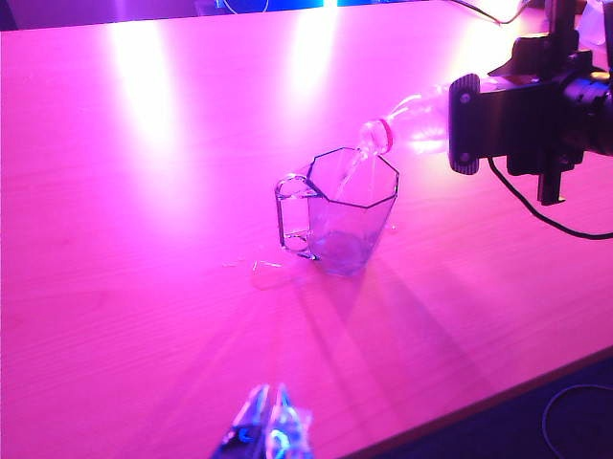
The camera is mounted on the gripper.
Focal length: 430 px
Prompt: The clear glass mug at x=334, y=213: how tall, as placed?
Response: Roughly 104 mm

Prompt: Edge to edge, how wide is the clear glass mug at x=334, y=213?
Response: Roughly 100 mm

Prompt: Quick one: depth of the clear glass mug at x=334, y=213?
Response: Roughly 362 mm

